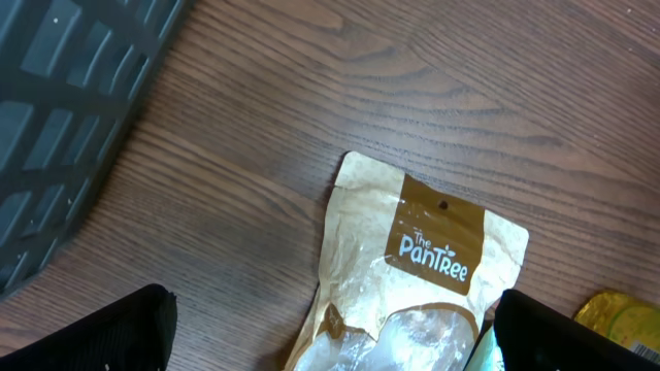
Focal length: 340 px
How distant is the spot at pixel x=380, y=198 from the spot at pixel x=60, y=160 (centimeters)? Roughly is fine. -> 18 cm
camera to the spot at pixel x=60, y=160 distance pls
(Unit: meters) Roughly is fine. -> 0.16 m
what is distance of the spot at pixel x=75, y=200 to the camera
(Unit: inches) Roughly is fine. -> 8 in
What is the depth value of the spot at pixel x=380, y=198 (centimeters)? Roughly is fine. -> 22 cm
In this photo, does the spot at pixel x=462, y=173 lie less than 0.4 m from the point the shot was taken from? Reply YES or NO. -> YES
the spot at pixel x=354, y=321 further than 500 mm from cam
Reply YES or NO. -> NO
